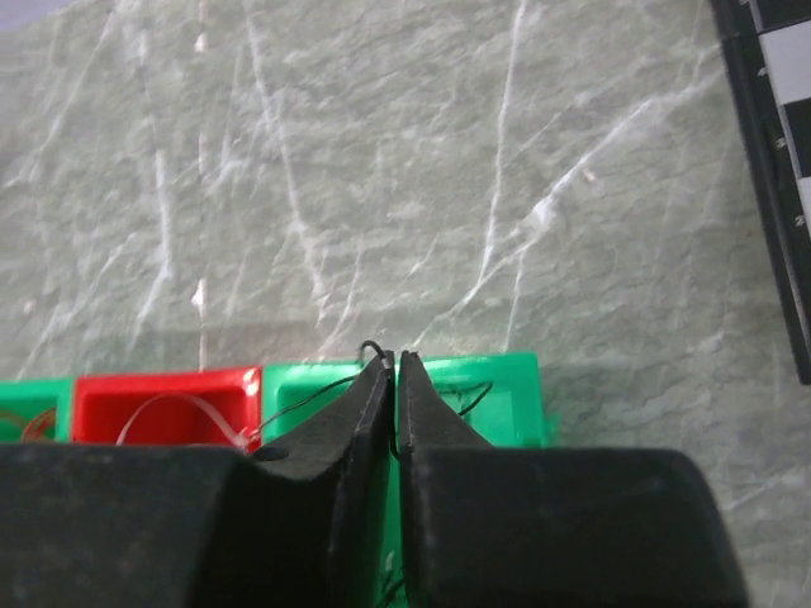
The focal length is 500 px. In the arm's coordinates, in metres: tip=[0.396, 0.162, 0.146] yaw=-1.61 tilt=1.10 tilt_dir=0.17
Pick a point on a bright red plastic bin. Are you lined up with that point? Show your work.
Bright red plastic bin: pixel (108, 402)
Spot straight below the gripper: (450, 369)
Gap right in the picture: about -0.192 m
Gap up in the picture: about -0.015 m
Picture right, in the arm's axes = (cos(yaw), sin(yaw)) = (cos(-1.61), sin(-1.61)) = (-0.039, -0.999)
Picture up, in the arm's axes = (-sin(yaw), cos(yaw)) = (0.999, -0.039)
Move = gap right * picture right + gap up * picture up = -0.192 * (-0.039, -0.999) + (-0.015) * (0.999, -0.039) = (-0.007, 0.192) m
New position = tip + move = (0.396, 0.162) + (-0.007, 0.192) = (0.389, 0.354) m
Length of the move = sqrt((-0.007)^2 + 0.192^2) = 0.192 m
Lined up (within 0.02 m)? 0.192 >= 0.02, so no
